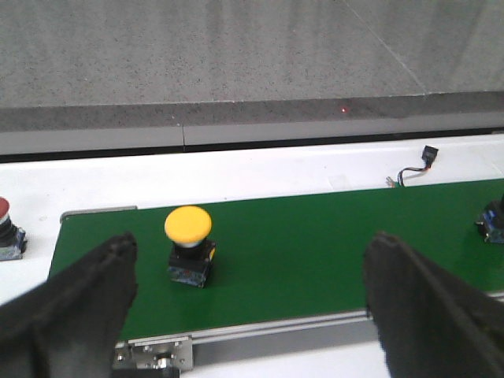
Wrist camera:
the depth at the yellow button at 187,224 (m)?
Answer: Around 0.324m.
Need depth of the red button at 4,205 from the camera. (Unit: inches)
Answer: Around 16.2in.
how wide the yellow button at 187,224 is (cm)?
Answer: Around 3.9cm.
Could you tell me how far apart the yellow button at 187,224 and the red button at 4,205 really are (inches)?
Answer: Around 8.9in.
